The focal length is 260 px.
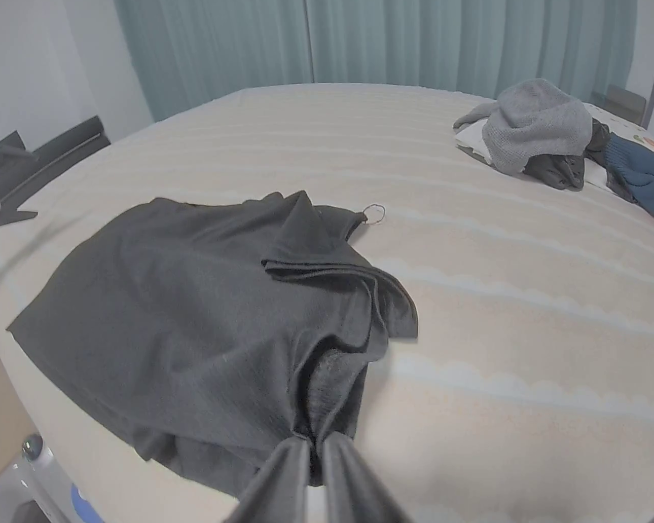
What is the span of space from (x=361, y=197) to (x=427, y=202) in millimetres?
66

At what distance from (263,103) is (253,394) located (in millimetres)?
938

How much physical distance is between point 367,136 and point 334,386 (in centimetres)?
42.0

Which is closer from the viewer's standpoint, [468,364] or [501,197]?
[468,364]

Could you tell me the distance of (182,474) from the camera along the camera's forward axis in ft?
0.277

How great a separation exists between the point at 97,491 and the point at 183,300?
0.126 meters

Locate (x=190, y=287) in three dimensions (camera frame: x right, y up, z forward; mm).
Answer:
(-83, -14, 148)

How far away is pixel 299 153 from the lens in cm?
37.8

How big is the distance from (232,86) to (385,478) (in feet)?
6.989

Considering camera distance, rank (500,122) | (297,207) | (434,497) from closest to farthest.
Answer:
(434,497)
(297,207)
(500,122)

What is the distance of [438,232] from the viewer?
0.221 metres

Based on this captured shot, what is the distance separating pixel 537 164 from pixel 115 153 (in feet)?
3.170

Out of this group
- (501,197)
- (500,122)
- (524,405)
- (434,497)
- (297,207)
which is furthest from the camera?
(500,122)

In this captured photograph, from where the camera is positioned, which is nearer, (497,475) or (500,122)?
(497,475)

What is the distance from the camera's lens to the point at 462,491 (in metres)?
0.082

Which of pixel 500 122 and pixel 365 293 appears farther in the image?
pixel 500 122

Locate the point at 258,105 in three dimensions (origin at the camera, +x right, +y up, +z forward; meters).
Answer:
(-0.211, 0.509, 0.780)

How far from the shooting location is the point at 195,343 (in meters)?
0.122

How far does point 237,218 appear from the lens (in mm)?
199

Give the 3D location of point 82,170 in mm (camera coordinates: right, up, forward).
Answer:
(-690, 292, 563)

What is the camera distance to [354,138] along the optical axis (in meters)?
0.420

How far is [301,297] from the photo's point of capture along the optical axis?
0.145m

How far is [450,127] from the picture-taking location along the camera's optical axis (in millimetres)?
484
